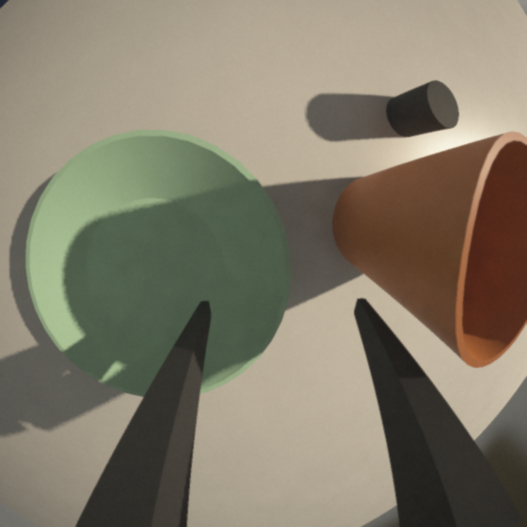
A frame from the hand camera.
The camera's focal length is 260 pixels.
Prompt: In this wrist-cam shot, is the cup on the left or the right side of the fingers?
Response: Right, I think.

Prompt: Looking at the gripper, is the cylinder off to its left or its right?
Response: I'd say right.

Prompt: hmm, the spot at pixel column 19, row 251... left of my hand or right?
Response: Left, no doubt.

